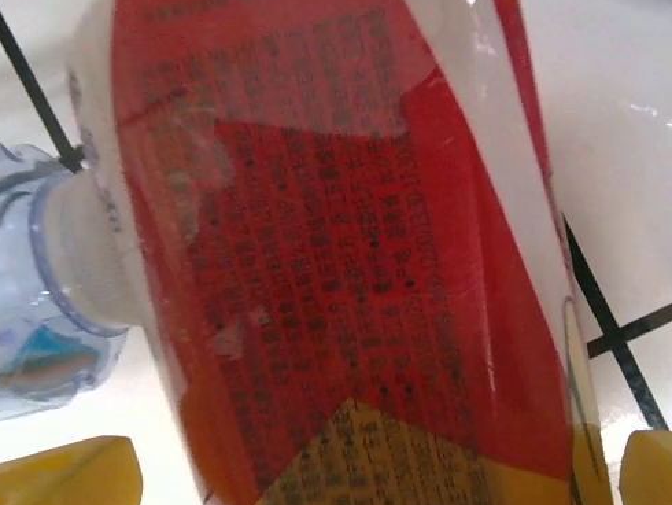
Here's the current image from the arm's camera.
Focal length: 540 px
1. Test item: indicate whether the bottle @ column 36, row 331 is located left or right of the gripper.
left
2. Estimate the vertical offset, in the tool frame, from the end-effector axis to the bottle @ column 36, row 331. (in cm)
1.6 centimeters up
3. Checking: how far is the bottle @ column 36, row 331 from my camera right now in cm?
10.1 centimeters
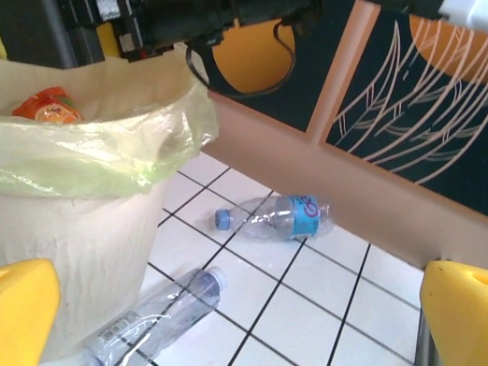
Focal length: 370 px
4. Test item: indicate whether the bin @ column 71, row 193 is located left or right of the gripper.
left
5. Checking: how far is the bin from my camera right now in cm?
24.8 centimeters
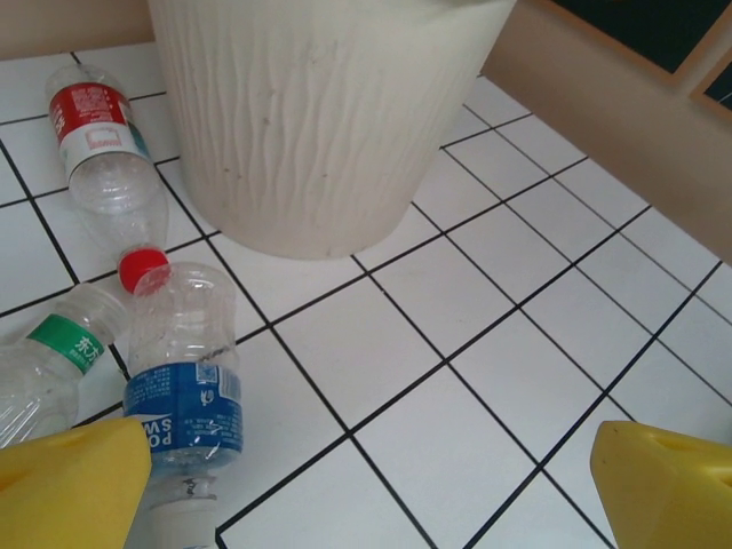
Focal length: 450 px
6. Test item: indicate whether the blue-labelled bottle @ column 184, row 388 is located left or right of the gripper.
left
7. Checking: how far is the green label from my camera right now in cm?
25.6 centimeters
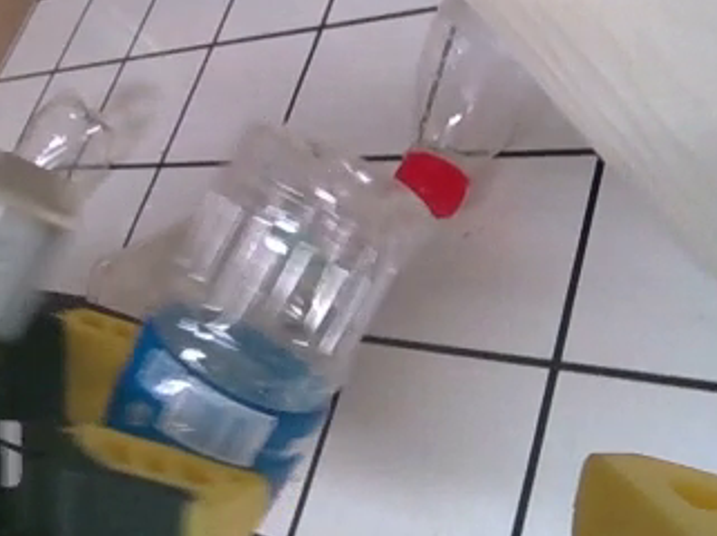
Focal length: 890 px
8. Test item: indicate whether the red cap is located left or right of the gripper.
right
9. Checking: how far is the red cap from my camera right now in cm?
38.5 centimeters
